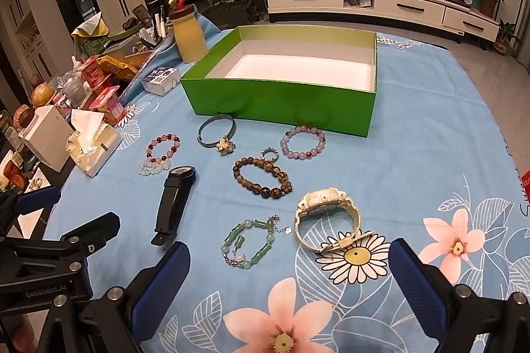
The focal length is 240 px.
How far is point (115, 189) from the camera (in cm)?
28.9
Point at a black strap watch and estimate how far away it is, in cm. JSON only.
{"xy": [179, 180], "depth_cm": 25.3}
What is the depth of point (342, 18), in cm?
158.0
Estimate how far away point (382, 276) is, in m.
0.202
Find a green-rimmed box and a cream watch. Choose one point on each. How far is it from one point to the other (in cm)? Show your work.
Green-rimmed box: at (288, 74), depth ≈ 40.2 cm
Cream watch: at (329, 197), depth ≈ 21.4 cm
Gap in the image plane ≈ 20.5 cm
Depth gap = 40.2 - 21.4 = 18.8 cm
Distance = sqrt(gap in the image plane^2 + depth gap^2) = sqrt(20.5^2 + 18.8^2) = 27.8 cm
